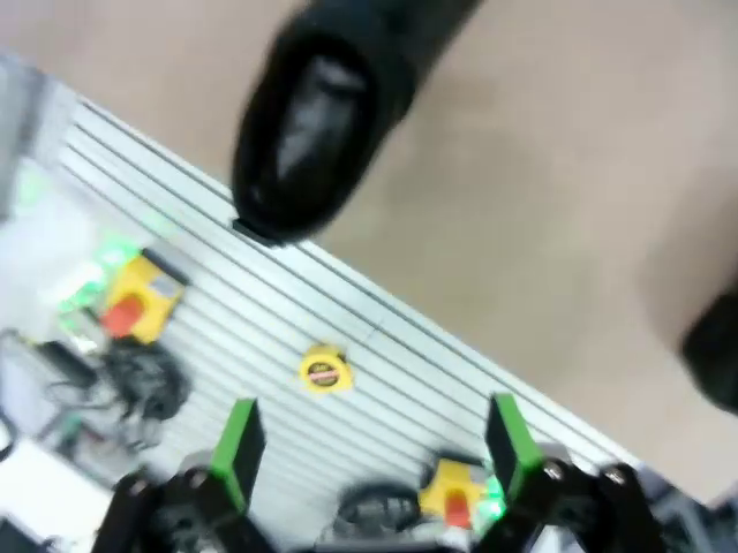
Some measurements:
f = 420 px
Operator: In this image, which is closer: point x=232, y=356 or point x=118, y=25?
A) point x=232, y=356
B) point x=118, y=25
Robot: B)
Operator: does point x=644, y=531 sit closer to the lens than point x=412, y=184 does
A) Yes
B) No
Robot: A)
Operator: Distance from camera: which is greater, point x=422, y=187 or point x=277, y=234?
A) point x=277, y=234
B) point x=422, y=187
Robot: B)
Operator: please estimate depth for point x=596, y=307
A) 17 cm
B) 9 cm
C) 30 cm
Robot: C)
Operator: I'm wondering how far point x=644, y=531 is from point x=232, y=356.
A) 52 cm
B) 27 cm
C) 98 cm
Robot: A)
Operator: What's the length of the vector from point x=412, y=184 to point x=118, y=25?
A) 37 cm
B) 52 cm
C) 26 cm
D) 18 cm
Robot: C)
